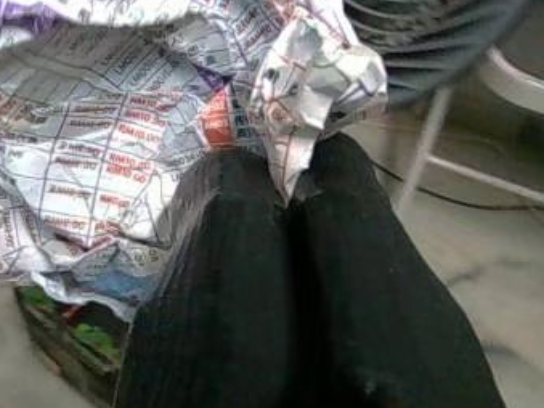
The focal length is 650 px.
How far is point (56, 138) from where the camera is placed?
11.1 centimetres

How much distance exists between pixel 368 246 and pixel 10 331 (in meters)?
0.90

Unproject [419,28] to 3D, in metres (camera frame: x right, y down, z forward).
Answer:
(0.080, -0.096, 0.357)

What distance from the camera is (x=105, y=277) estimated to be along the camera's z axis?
112 mm

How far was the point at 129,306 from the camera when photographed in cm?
11.1

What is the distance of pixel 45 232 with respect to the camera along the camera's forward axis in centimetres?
10.9

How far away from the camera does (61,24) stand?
9.9cm

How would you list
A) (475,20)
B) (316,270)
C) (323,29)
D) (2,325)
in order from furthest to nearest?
(2,325)
(475,20)
(323,29)
(316,270)

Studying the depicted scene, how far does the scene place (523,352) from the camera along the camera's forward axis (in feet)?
3.14

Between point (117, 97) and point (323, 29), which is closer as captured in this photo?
point (323, 29)

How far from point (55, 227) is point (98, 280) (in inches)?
0.46

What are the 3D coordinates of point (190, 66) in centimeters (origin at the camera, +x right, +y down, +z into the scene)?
(-1.4, -2.3, 10.8)

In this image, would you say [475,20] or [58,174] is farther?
[475,20]

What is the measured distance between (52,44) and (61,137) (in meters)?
0.02

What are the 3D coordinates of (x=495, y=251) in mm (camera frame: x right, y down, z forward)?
(341, 70, 1060)

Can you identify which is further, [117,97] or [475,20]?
[475,20]

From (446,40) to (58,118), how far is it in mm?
286

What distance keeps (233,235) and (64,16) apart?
0.165 ft

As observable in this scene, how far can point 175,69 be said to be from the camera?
0.356 feet

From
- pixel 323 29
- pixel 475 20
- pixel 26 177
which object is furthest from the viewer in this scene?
pixel 475 20

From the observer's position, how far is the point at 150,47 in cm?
10.6

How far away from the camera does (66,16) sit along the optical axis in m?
0.09
